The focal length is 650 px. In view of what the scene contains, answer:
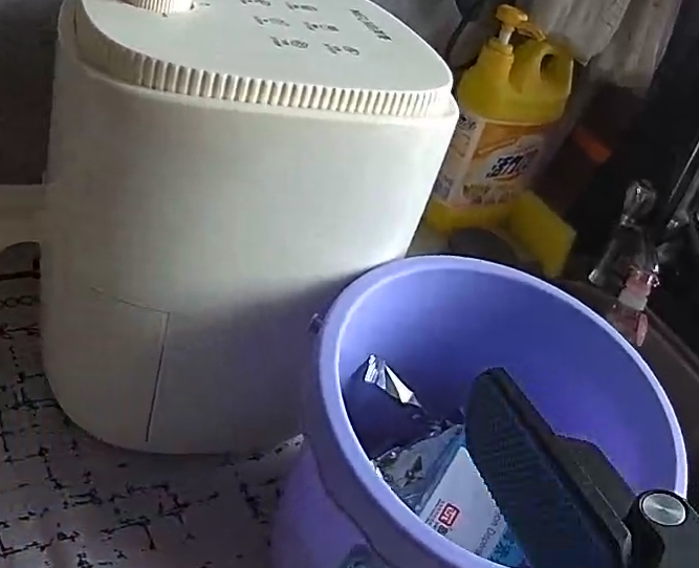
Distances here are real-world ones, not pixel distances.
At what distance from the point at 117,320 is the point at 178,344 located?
3.3cm

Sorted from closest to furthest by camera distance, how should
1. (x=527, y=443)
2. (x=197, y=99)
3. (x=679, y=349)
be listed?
(x=527, y=443) → (x=197, y=99) → (x=679, y=349)

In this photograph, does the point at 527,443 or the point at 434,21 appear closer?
the point at 527,443

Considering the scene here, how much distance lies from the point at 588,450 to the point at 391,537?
0.456 ft

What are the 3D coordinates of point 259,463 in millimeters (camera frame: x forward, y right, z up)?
(411, -55, -119)

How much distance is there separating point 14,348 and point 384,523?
0.311 m

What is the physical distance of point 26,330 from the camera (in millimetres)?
422

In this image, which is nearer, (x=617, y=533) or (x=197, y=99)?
(x=617, y=533)

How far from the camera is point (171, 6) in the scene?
0.275 m

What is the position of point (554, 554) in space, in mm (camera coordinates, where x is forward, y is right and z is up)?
(90, 33, -41)

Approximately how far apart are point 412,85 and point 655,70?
544 mm

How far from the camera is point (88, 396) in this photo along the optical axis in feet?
1.136

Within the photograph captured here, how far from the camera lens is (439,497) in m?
0.311

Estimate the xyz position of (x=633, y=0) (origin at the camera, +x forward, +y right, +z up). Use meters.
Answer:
(0.610, 0.327, 0.289)

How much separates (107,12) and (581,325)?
298 millimetres

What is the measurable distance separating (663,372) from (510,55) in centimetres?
39.1

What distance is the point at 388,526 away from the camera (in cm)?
21.9

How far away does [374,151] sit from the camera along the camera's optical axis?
277 millimetres

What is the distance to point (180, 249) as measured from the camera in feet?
0.909

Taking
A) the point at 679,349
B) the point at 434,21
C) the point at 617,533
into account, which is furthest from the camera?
the point at 679,349

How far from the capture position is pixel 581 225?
0.760 metres

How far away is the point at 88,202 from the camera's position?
27.2 centimetres

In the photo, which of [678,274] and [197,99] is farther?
[678,274]
